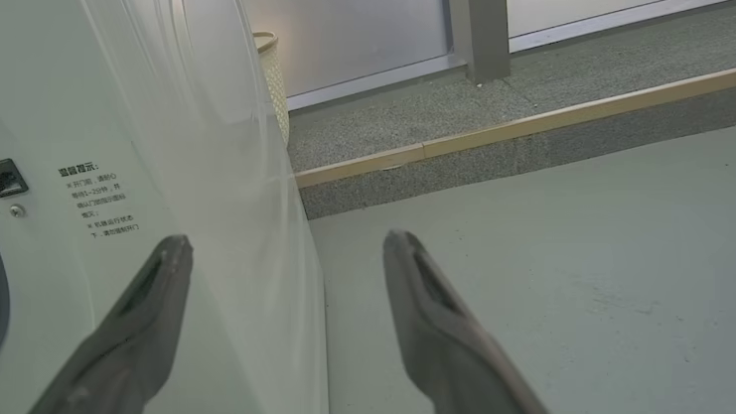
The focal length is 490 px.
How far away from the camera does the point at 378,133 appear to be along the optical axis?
1.053m

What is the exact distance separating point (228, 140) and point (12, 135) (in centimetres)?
18.7

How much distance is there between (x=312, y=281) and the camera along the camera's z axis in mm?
728

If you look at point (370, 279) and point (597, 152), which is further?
point (597, 152)

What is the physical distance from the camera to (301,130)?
3.782ft

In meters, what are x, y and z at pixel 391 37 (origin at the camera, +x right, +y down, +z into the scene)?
(0.057, -0.422, 1.220)

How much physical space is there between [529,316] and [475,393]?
2.326ft

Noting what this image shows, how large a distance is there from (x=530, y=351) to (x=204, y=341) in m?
0.504

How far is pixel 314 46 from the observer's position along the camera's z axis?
1.198 meters

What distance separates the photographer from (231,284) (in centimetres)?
33.5

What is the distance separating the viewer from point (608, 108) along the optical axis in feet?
3.255

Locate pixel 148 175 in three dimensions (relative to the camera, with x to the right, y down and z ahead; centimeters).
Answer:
(-11.6, -1.6, 24.5)

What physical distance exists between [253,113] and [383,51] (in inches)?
30.75

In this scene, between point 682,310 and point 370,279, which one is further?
point 370,279

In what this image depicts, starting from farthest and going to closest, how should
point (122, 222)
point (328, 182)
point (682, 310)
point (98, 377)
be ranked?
point (328, 182) → point (682, 310) → point (122, 222) → point (98, 377)

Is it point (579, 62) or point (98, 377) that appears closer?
point (98, 377)

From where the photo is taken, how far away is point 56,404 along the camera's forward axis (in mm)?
62

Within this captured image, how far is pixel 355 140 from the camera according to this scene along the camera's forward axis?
3.452ft

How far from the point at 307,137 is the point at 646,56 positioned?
74.4 centimetres

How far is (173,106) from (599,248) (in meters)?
0.735

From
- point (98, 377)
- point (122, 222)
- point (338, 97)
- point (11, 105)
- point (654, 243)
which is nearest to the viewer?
point (98, 377)

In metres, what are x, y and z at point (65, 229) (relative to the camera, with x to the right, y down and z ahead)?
(-0.176, 0.014, 0.262)

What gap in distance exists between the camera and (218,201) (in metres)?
0.343
